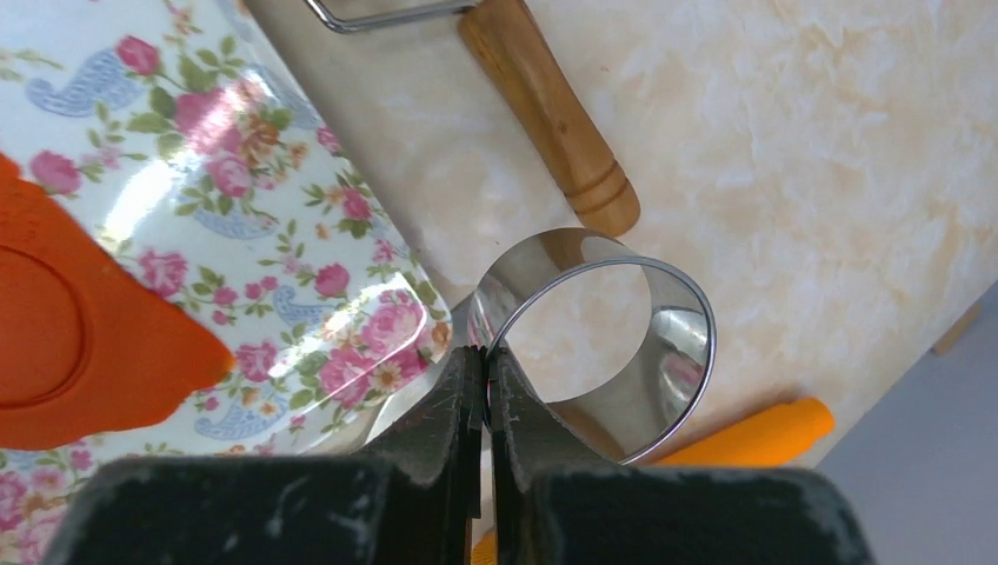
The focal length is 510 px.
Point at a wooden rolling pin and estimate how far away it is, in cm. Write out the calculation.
Position in the image: (497, 26)
Edge pixels: (527, 133), (578, 100)
Size in the image = sqrt((578 - 527)^2 + (133 - 100)^2) = 61 px
Actual size ≈ 2.5 cm
Depth = focal length * actual size / size in the image = 510 * 2.5 / 61 = 20.9 cm
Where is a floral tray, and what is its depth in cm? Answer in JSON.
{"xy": [164, 130], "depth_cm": 19.6}
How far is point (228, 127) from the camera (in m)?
0.202
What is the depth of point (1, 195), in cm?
18.7
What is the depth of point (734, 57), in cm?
25.5
